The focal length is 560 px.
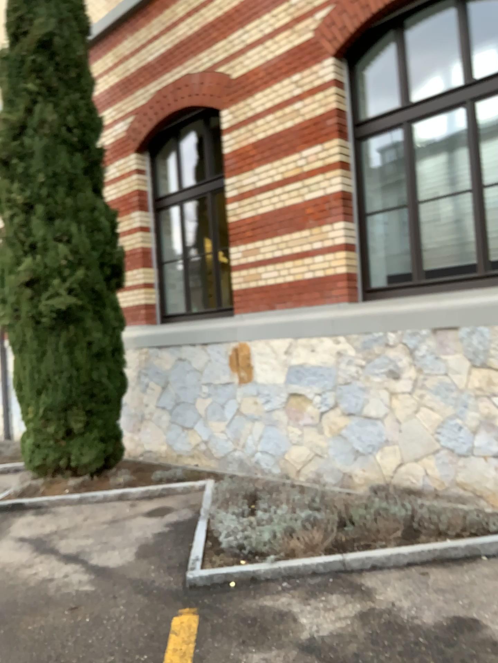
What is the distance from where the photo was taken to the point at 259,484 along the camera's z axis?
4699 mm

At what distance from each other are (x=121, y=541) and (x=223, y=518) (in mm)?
924

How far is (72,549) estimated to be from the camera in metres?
4.39

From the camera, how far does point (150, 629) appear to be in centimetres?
303

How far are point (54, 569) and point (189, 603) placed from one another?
128cm

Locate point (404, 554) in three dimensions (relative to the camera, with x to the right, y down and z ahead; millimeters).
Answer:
(999, 1468, 3564)

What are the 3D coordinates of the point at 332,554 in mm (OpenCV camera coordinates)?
(550, 1507, 3658)

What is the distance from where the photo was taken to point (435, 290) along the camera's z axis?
4992mm

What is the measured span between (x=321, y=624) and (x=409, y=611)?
0.47 m

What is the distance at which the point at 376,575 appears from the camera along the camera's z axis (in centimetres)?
341

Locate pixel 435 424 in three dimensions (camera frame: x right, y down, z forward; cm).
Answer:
(154, 82, 457)

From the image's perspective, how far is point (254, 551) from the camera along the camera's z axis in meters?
3.69

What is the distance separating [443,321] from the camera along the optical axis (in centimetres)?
453

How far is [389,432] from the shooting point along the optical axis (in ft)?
16.0

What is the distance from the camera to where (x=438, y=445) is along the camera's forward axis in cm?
456
